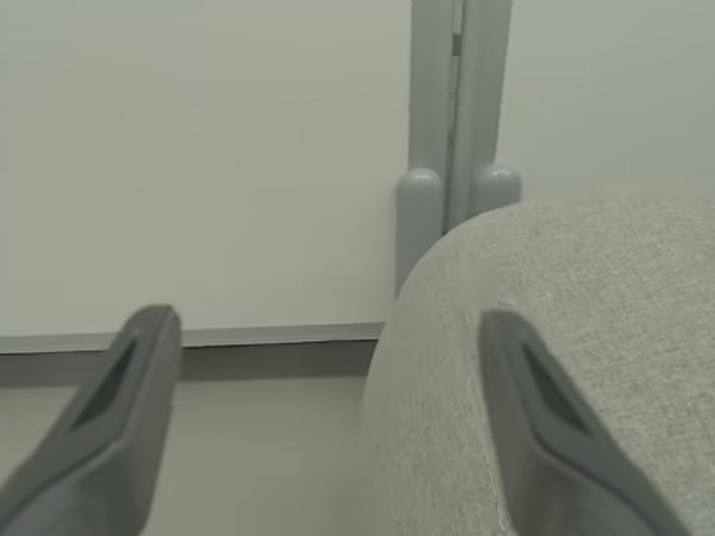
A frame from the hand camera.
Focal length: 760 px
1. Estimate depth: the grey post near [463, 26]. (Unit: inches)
The distance between the lens and the grey post near [463, 26] is 23.2 in.
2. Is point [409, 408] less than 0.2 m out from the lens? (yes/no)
No
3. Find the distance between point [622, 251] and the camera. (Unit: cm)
From the viewpoint of this photo, point [622, 251] is 30.1 cm away.
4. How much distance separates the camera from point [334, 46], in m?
Point [334, 46] lies at roughly 0.588 m from the camera.
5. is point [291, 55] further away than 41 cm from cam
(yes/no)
Yes
